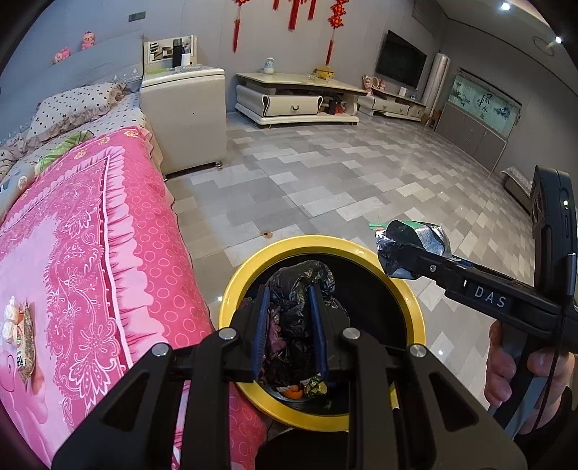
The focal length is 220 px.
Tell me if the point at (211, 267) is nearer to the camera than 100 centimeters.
Yes

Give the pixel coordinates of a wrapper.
(419, 235)

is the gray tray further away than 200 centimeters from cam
I don't see the gray tray anywhere in the frame.

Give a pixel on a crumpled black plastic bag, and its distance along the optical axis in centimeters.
(298, 278), 12.2 centimeters

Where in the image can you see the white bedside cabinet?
(184, 116)

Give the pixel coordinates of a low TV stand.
(296, 98)

